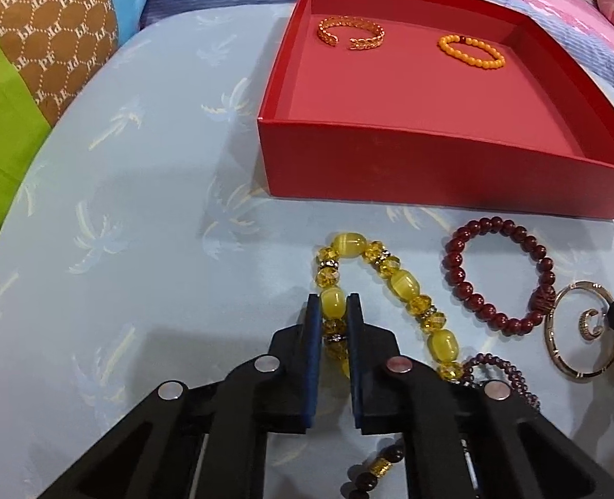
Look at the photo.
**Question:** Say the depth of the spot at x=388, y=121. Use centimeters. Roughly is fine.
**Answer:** 18 centimeters

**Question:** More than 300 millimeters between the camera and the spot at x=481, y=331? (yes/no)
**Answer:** No

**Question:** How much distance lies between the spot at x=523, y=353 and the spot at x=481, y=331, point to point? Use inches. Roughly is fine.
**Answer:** 1 inch

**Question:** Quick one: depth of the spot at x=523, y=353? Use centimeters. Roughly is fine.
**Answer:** 12 centimeters

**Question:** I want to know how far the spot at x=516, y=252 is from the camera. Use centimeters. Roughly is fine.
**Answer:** 14 centimeters

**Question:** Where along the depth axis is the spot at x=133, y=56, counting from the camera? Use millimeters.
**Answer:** 234 millimeters

